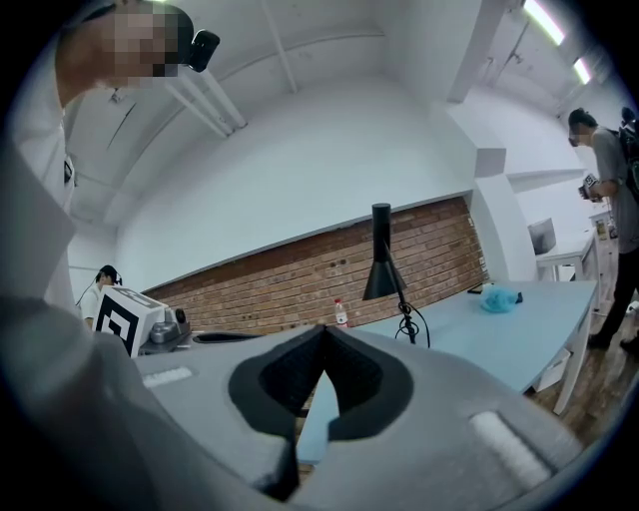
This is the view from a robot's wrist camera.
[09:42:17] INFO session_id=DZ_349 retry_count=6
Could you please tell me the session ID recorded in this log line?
The session ID is DZ_349.
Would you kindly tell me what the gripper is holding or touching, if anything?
The gripper doesn't appear to be holding anything.
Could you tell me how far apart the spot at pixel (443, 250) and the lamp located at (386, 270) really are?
862 mm
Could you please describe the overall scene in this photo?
This is a wide, fisheye view of a bright indoor workspace with high white walls and a strip of brick along the lower part of one wall. A pale blue table with a black lamp stands beyond the gripper, and a few people are around the room. One person is close to the camera on the left, while others are farther away.
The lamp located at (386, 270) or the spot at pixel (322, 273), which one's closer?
The lamp located at (386, 270)
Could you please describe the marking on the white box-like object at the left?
It has a bold black and white square pattern that looks like a visual marker.
